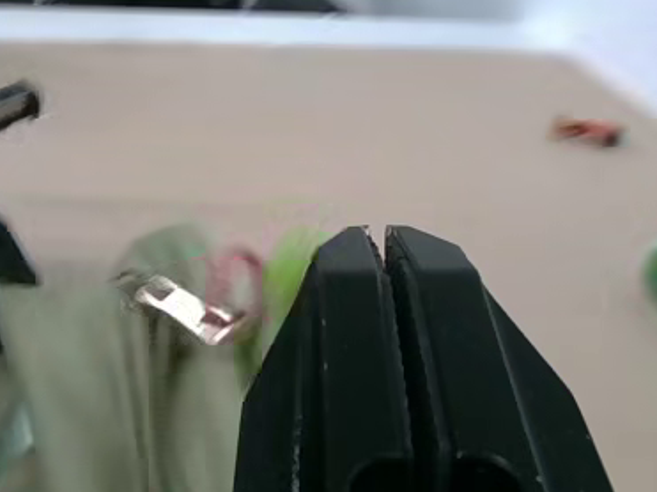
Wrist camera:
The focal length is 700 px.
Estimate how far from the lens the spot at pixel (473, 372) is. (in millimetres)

Approximately 69 millimetres.

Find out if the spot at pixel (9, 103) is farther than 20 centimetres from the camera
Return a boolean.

True

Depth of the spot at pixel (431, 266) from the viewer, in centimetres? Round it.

8 centimetres from the camera.

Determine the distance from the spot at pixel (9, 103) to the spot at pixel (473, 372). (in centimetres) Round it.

The distance is about 22 centimetres.

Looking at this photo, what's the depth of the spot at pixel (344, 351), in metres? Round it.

0.07 metres from the camera.

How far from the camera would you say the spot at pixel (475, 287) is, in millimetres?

Looks like 79 millimetres.

